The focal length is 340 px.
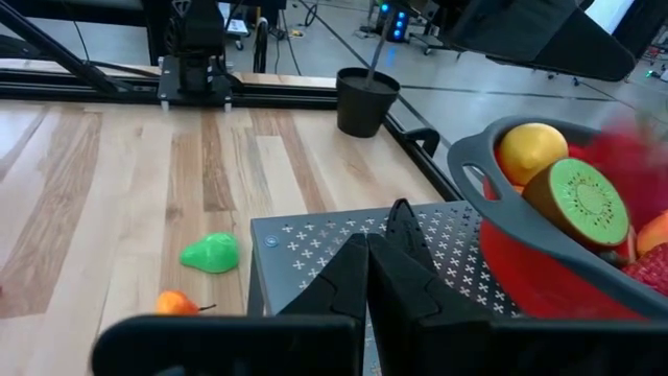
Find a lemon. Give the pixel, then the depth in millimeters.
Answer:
[531,149], 220 millimeters

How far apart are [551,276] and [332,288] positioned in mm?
161

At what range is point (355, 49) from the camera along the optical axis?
4.077 m

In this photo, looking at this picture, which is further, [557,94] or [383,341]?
[557,94]

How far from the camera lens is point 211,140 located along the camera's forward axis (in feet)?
1.801

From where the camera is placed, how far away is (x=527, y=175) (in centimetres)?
22.0

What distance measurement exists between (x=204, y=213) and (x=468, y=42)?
349mm

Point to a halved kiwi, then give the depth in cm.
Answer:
(576,204), 16.4 cm

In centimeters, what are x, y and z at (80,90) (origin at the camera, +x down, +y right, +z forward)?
(-16.6, -42.3, 56.1)

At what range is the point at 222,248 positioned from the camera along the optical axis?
1.180 ft

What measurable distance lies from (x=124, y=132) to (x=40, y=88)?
167mm

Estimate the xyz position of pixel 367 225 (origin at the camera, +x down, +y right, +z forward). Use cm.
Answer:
(2.6, 2.5, 25.6)

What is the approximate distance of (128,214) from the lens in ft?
1.295

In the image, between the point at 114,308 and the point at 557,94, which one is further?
the point at 557,94

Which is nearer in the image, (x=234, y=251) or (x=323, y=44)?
(x=234, y=251)

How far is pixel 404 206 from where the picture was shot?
0.264 metres

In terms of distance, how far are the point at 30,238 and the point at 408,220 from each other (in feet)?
1.244

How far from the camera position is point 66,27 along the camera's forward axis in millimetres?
845

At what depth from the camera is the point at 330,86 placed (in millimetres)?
798
